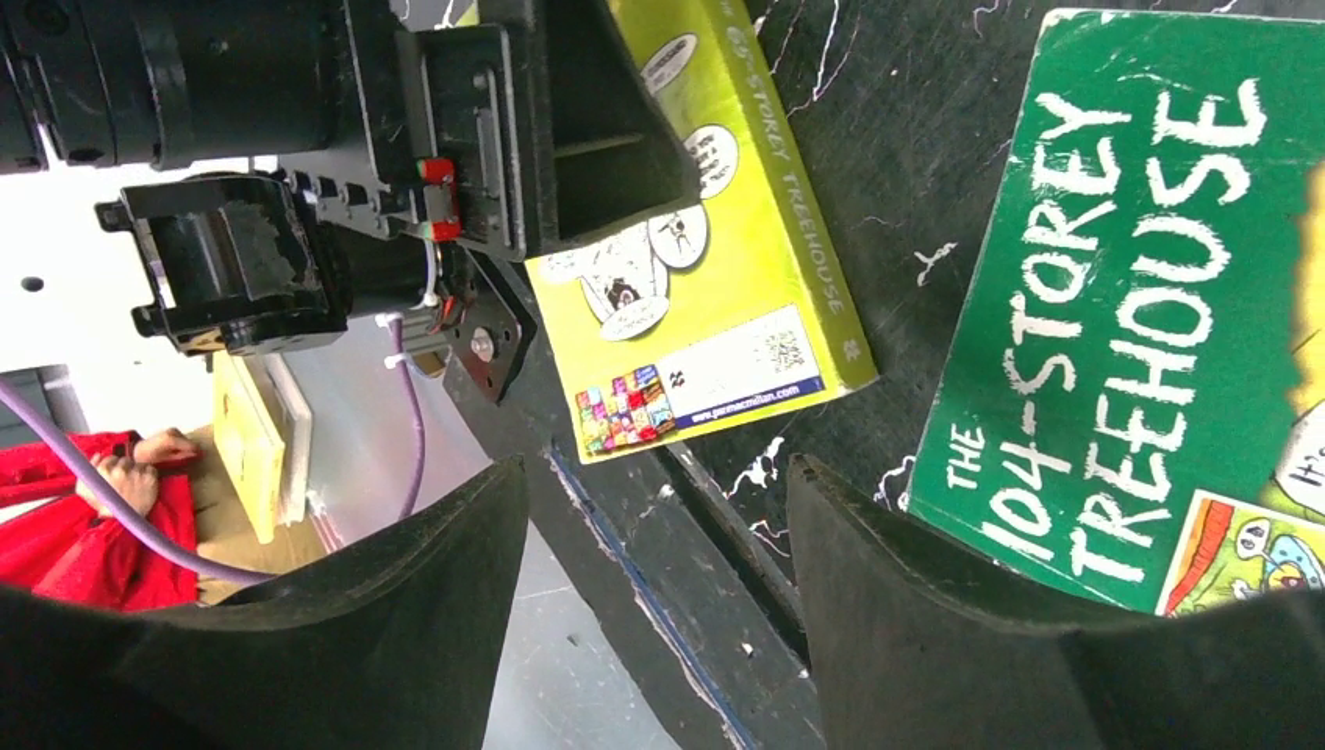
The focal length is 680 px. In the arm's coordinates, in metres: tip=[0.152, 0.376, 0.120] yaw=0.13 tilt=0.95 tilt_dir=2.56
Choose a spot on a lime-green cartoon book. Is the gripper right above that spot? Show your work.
Lime-green cartoon book: pixel (703, 299)
Spot straight below the gripper: (834, 382)
Gap right in the picture ~ -0.052 m
Gap up in the picture ~ 0.019 m
Picture right, in the arm's axes = (cos(yaw), sin(yaw)) = (cos(0.13), sin(0.13)) = (0.992, 0.130)
Picture up, in the arm's axes = (-sin(yaw), cos(yaw)) = (-0.130, 0.992)
Move = gap right * picture right + gap up * picture up = -0.052 * (0.992, 0.130) + 0.019 * (-0.130, 0.992) = (-0.054, 0.012) m
Target = tip + move = (0.152, 0.376) + (-0.054, 0.012) = (0.098, 0.388) m
Length of the move = sqrt((-0.054)**2 + 0.012**2) = 0.055 m
Lined up (within 0.02 m)? 0.055 >= 0.02, so no
